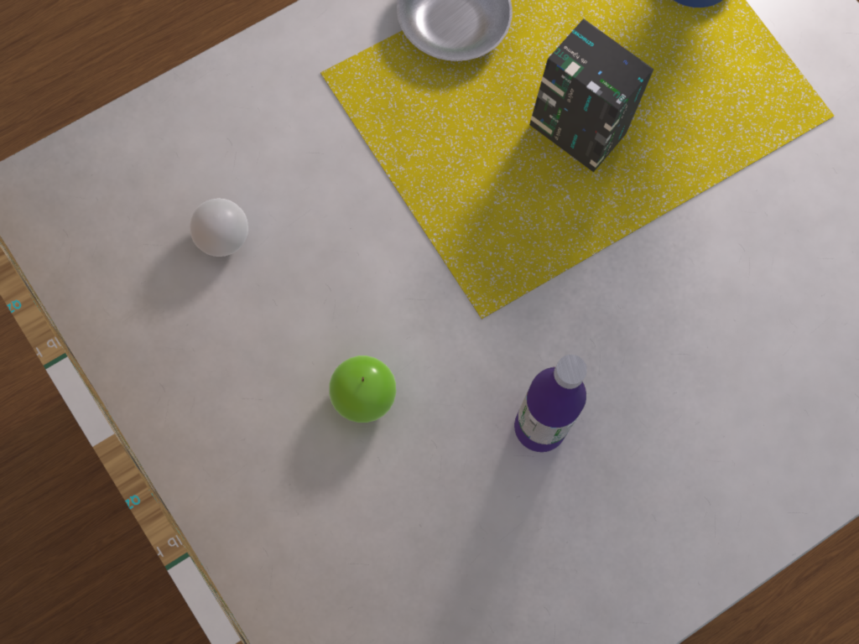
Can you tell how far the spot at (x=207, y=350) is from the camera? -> Looks like 5.1ft.
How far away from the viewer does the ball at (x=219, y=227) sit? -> Depth: 5.0ft.
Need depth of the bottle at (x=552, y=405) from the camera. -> The camera is 4.6ft from the bottle at (x=552, y=405).
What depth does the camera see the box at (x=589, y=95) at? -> 5.0ft from the camera.
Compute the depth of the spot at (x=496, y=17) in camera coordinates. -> I'd say 5.6ft.
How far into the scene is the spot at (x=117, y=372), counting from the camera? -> 5.1ft, roughly.
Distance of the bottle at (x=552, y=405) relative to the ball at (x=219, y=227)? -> I'd say 1.4ft.
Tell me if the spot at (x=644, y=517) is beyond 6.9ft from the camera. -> No
